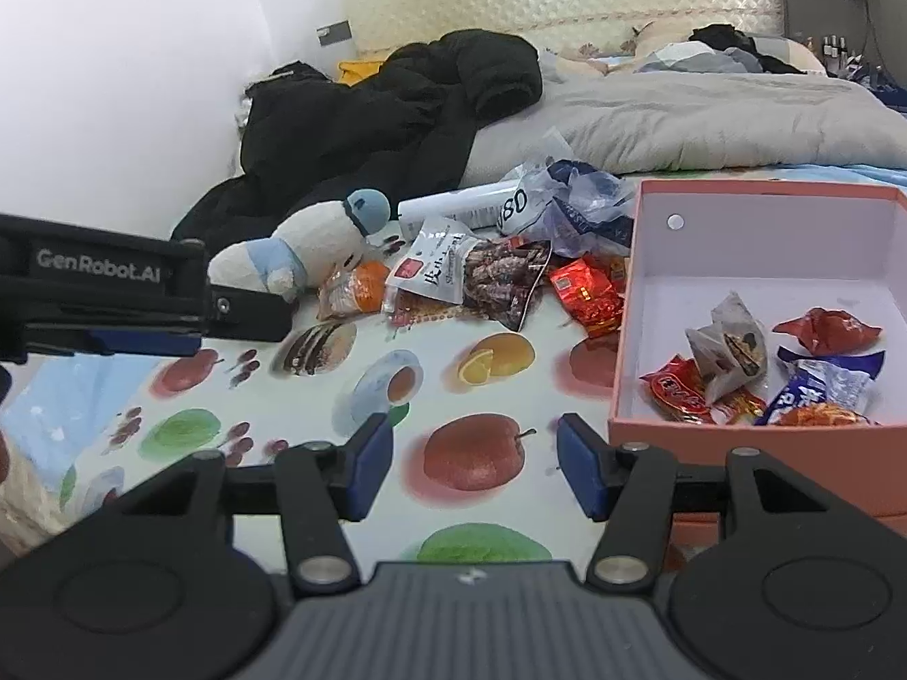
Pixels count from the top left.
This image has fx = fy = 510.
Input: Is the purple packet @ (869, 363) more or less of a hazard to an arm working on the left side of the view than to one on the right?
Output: less
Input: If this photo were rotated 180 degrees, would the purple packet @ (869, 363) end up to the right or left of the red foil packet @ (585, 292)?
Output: left
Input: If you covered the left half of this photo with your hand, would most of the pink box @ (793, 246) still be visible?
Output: yes
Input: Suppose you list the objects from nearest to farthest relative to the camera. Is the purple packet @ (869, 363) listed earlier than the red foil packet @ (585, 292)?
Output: yes
